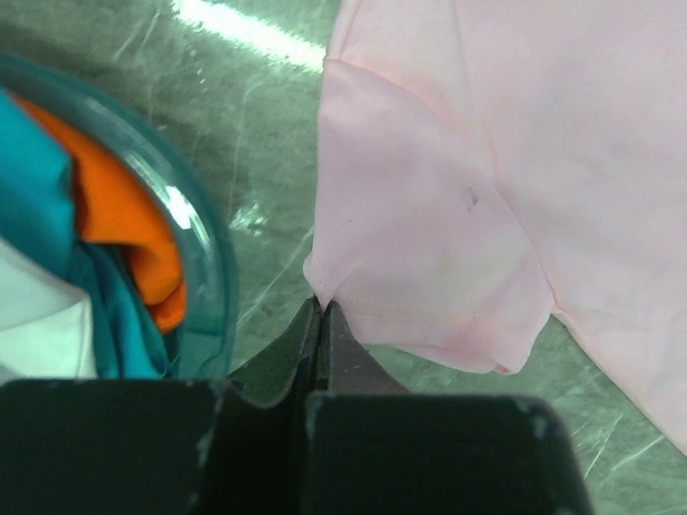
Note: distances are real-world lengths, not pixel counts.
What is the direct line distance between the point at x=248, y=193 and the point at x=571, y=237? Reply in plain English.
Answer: The point at x=248, y=193 and the point at x=571, y=237 are 17.8 cm apart.
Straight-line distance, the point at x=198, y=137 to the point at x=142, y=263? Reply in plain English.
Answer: Measured point to point, the point at x=198, y=137 and the point at x=142, y=263 are 7.4 cm apart.
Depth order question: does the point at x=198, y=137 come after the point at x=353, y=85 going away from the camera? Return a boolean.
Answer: true
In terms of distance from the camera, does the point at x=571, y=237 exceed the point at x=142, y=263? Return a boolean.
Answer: true
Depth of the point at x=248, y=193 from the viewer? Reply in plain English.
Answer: The distance between the lens and the point at x=248, y=193 is 23.0 cm.
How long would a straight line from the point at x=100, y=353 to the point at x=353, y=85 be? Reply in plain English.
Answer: The straight-line distance between the point at x=100, y=353 and the point at x=353, y=85 is 17.2 cm.
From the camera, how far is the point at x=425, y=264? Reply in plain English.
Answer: Along the camera's viewing axis, the point at x=425, y=264 is 20.5 cm out.
